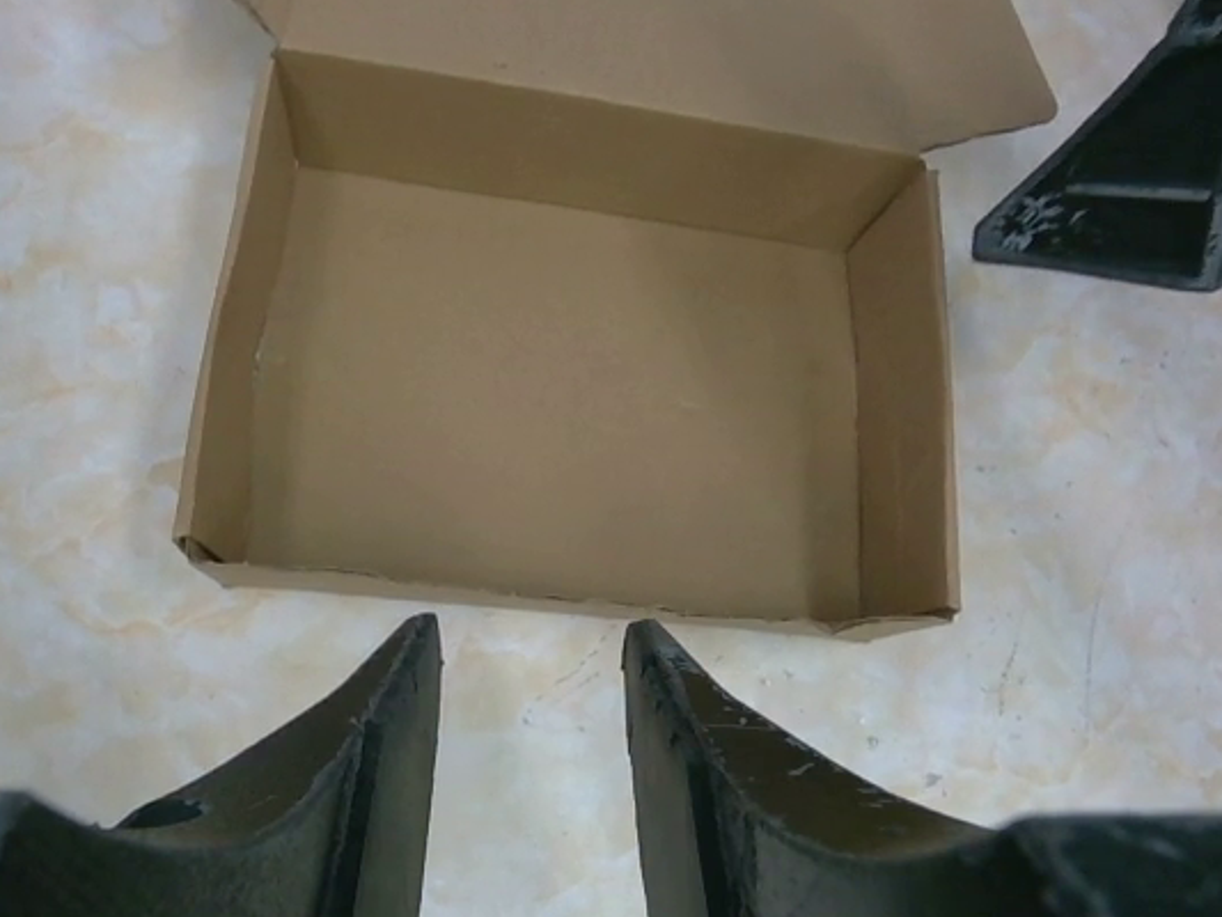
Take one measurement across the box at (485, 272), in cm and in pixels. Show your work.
Real size ≈ 25.9 cm
Endpoints: (228, 254), (942, 305)
Apparent size = √((942 − 228)² + (305 − 254)²) = 716 px
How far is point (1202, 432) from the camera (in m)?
0.417
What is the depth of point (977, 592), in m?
0.377
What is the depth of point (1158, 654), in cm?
38.4
